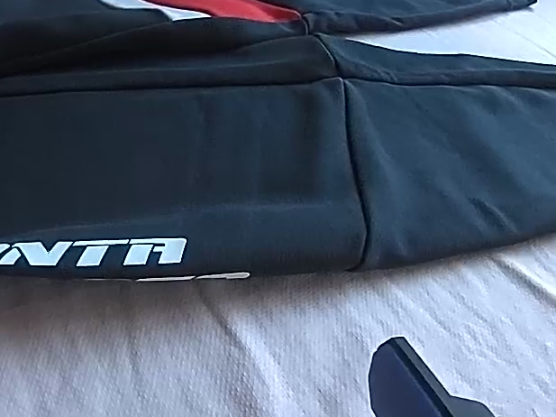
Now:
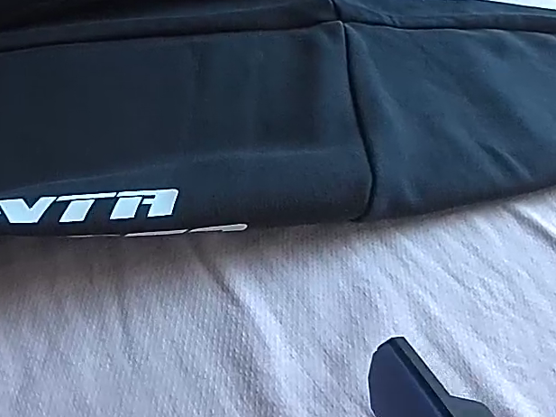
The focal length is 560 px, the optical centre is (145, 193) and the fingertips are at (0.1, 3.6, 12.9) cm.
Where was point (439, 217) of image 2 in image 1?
[428, 267]
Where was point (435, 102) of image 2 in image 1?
[428, 158]
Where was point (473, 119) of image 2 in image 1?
[463, 174]
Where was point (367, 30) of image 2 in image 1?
[365, 86]
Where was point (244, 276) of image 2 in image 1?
[246, 321]
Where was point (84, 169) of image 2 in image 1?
[97, 215]
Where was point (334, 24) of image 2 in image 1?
[335, 81]
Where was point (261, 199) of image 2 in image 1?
[263, 250]
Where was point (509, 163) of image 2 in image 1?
[496, 217]
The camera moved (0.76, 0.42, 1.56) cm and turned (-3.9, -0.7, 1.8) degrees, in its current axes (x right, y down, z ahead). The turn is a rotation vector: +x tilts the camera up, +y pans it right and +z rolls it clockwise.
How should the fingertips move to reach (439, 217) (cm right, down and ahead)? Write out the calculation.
Match in image 1: (428, 267)
Lens distortion: too large to triangulate
Estimated depth ≈ 22.0 cm
Right of the camera ≈ 12.8 cm
Down from the camera ≈ 1.0 cm
From the fingertips = (right, down, depth) − fingertips = (12.8, 1.0, 22.0) − (0.1, 3.6, 12.9) = (12.7, -2.6, 9.1) cm
Is that point where the fingertips would close? no
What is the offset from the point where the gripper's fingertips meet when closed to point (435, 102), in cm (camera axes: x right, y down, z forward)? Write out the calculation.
Match in image 1: (428, 158)
Lens distortion: too large to triangulate
Estimated depth ≈ 26.2 cm
Right of the camera ≈ 15.2 cm
Down from the camera ≈ -4.7 cm
From the fingertips = (right, down, depth) − fingertips = (15.2, -4.7, 26.2) − (0.1, 3.6, 12.9) = (15.1, -8.3, 13.3) cm
Is that point where the fingertips would close? no
